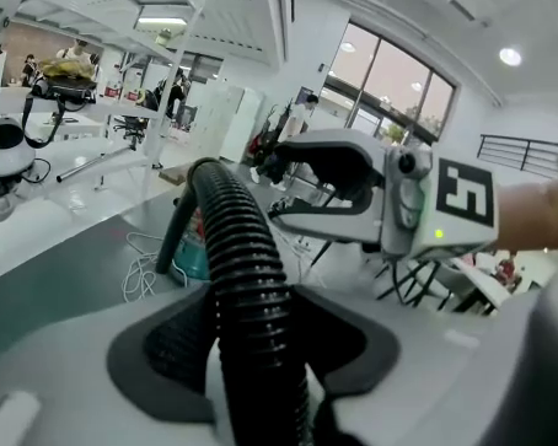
Question: For the log: distance between the point at (330, 70) and the point at (250, 86) (m)? Roughly is fine.
Answer: I'd say 2.0 m.

Question: Camera distance of the point at (114, 58) (m)? Roughly is fine.
Answer: Close to 2.9 m.

Question: Depth reading at the point at (322, 134) (m)? Roughly is fine.
Answer: Maybe 0.2 m.

Question: In terms of distance to the camera, which is greater: the point at (101, 186) or the point at (250, 86)?
Answer: Looks like the point at (250, 86).

Question: Please tell me whether the point at (149, 161) or the point at (330, 70) is farther from the camera.
Answer: The point at (330, 70) sits farther back.

Question: Is the gap between the camera and the point at (396, 84) smaller than 6 m? Yes or no?
Answer: yes

